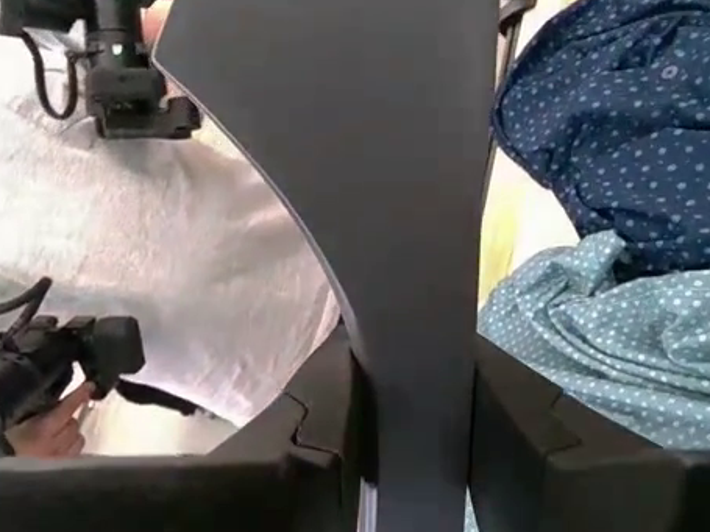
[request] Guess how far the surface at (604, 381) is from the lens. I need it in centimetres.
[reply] 34.6
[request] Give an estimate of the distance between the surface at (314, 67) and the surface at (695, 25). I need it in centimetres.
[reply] 44.6
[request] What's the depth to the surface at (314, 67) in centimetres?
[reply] 7.5
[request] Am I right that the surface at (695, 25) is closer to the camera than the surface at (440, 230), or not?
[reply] nope
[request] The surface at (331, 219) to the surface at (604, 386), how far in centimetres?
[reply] 32.7
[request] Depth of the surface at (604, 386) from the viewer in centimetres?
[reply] 34.1
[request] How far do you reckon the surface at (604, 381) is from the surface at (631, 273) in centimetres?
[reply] 8.1
